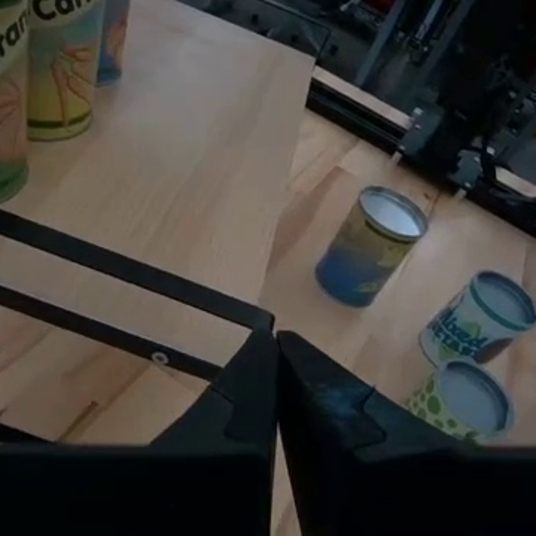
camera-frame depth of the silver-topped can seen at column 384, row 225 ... 41 cm
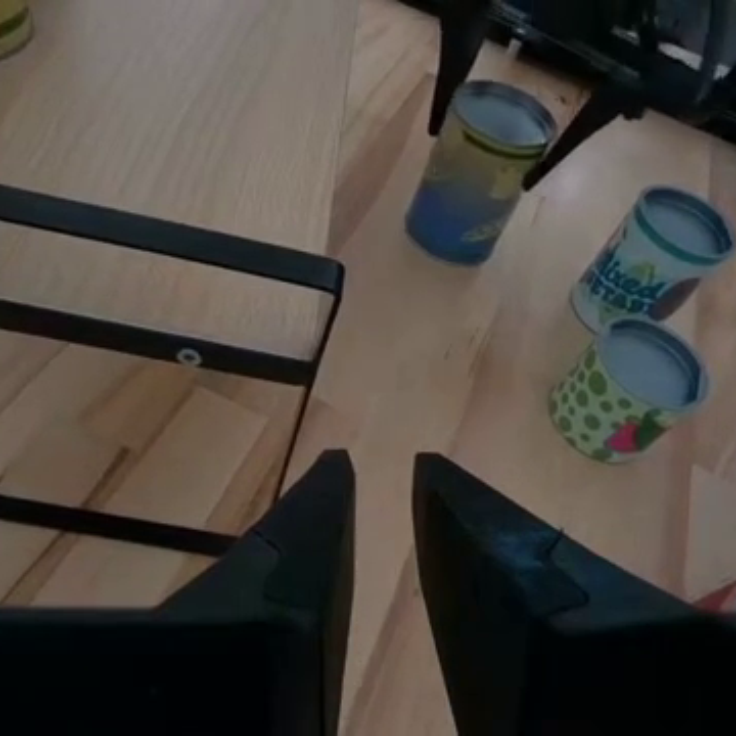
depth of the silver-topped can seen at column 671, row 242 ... 38 cm
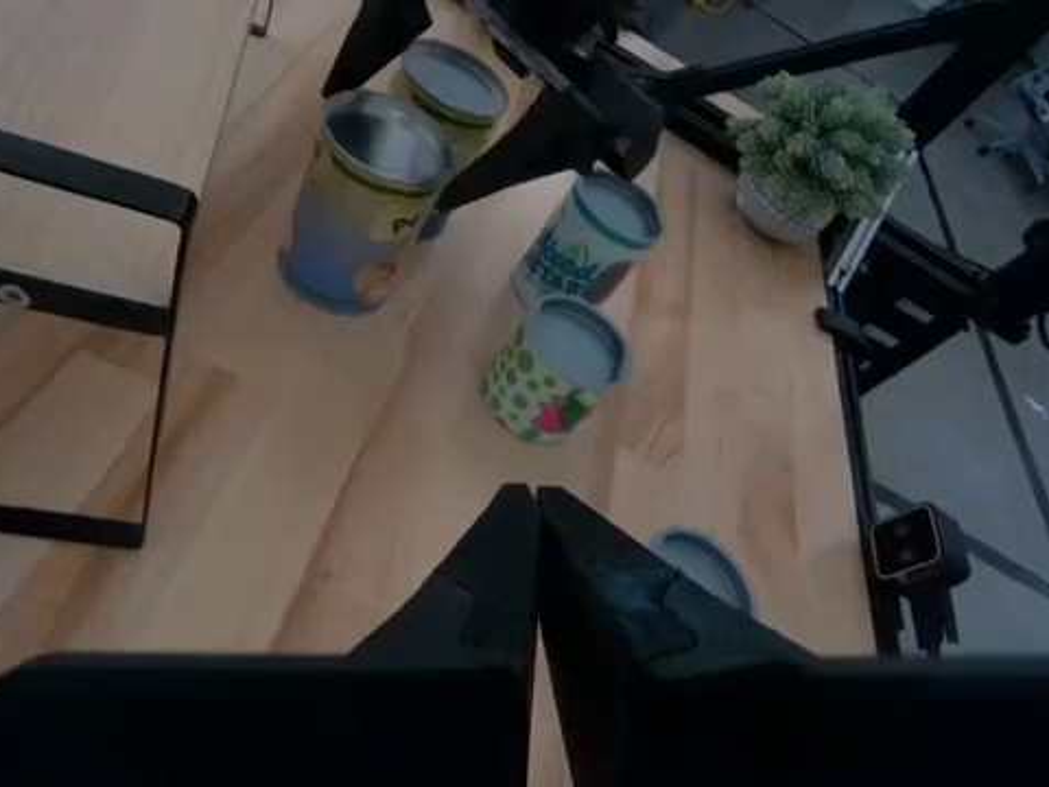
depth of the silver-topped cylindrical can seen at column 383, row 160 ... 33 cm
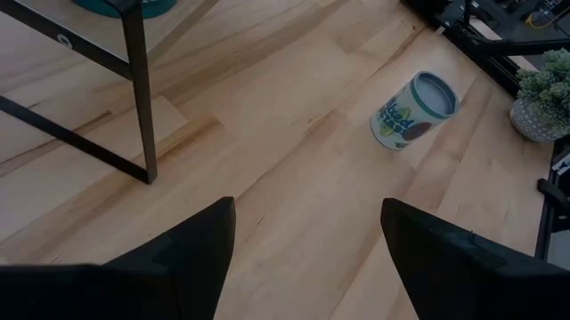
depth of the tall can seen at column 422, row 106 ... 32 cm
